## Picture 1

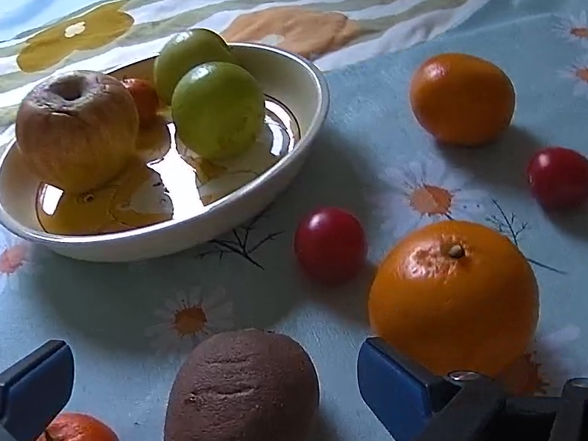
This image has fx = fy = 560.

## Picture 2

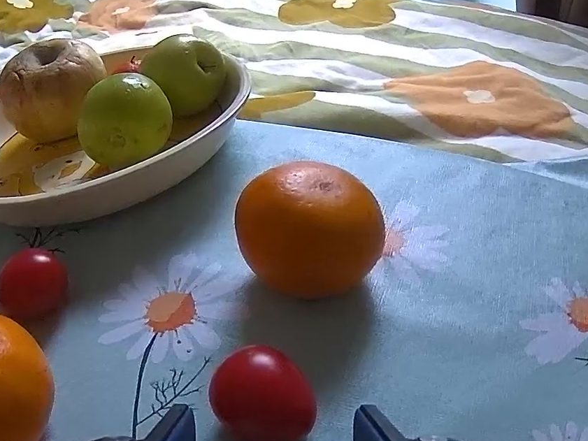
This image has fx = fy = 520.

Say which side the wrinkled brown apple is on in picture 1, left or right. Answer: Left.
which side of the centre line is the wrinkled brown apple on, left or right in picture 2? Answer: Left.
